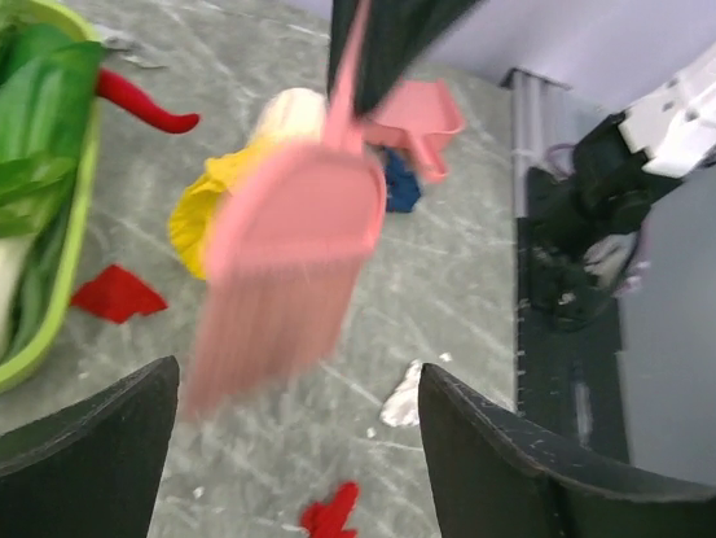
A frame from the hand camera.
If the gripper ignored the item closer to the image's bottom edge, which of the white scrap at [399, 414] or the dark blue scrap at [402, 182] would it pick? the dark blue scrap
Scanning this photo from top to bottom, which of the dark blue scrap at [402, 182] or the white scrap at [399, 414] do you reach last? the white scrap
